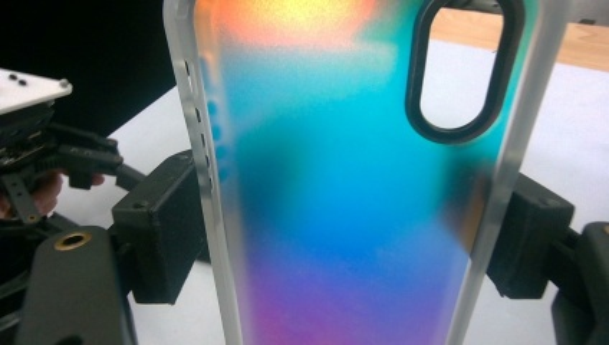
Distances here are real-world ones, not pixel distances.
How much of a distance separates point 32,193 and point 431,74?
1.358ft

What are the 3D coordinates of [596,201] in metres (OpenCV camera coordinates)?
(0.211, 0.022, 0.224)

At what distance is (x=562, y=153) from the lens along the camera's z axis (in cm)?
25.4

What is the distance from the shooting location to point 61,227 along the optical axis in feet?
0.722

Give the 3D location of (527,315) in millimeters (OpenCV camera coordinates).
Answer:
(142, 91, 197)

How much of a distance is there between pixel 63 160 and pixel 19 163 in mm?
30

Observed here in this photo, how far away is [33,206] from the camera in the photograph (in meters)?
0.223

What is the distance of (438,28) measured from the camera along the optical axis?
440 mm

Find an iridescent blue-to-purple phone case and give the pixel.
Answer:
[345,144]

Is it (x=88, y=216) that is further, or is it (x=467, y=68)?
(x=88, y=216)

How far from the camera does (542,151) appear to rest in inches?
10.24

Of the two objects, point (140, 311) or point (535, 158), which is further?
point (140, 311)

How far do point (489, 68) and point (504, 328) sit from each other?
264 mm

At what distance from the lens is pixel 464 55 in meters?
0.360

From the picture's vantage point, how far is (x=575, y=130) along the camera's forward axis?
263mm

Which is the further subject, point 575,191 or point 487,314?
point 575,191

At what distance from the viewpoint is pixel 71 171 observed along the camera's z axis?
0.912ft

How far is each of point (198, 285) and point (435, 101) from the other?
0.299 m
